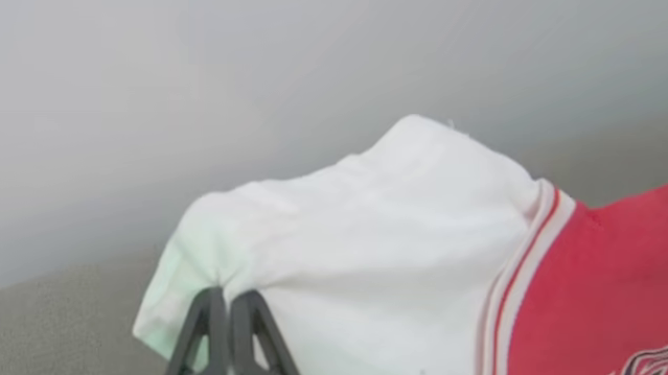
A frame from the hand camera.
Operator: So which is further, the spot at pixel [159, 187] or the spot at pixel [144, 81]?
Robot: The spot at pixel [159, 187], by depth.
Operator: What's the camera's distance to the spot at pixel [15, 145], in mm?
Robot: About 420 millimetres from the camera.
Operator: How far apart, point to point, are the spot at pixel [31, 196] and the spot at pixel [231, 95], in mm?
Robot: It comes to 220 millimetres.
